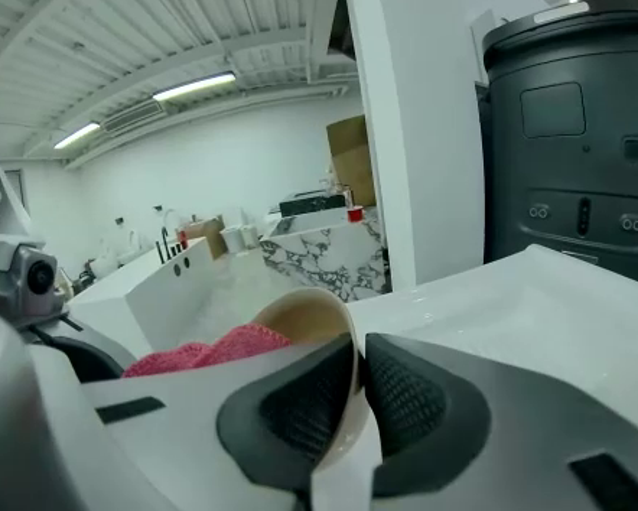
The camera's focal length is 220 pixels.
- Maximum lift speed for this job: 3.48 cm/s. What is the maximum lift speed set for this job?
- The maximum lift speed is 3.48 cm/s.
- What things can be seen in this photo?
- There is a gripper, a tan cup-like object, a pinkish-red cloth, marbled and white counters, a cardboard box and a large dark machine.
- Can you tell how much farther the camera is from the surface at (244,215) than from the surface at (326,33)? (in metres)
- 2.53 metres
- Determine whether the surface at (173,292) is positioned at a distance of less than 4 metres from the camera. (Y/N)
- Y
- Can you tell how far the point at (311,324) is from the camera? (in metres)
- 0.14 metres
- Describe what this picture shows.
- A gripper with dark fingertips holds the rim of a tan cup-like object over a white surface in a bright white room.
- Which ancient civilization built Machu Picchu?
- The Inca
